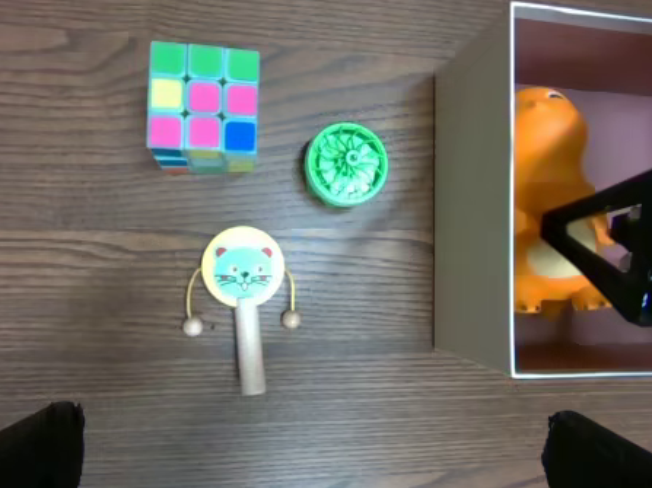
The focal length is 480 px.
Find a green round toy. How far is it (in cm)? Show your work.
Position in the image: (346, 156)
Edge pixels: (346, 123), (346, 206)
Size in the image = 206 − 123 = 83 px
True size ≈ 5.2 cm
Distance from the camera = focal length × true size ÷ size in the image = 480 × 5.2 ÷ 83 = 30.1 cm
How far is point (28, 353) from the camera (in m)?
0.278
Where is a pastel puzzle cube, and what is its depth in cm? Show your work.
Position in the image: (203, 88)
Edge pixels: (148, 106), (258, 111)
Size in the image = √((258 − 148)² + (111 − 106)²) = 110 px
True size ≈ 5.6 cm
Distance from the camera = focal length × true size ÷ size in the image = 480 × 5.6 ÷ 110 = 24.4 cm
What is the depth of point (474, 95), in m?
0.275
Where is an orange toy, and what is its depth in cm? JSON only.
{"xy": [550, 184], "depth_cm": 27.7}
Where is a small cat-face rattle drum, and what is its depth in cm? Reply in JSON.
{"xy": [242, 270], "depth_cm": 29.3}
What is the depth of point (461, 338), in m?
0.283
